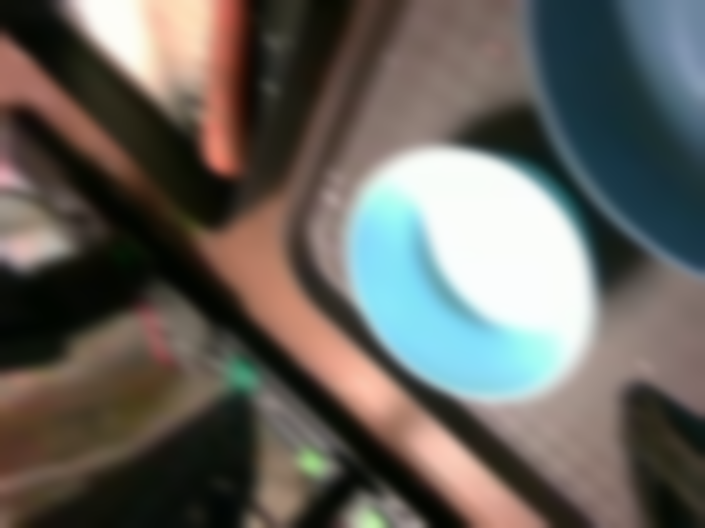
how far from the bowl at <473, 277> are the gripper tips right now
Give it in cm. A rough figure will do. 18 centimeters.
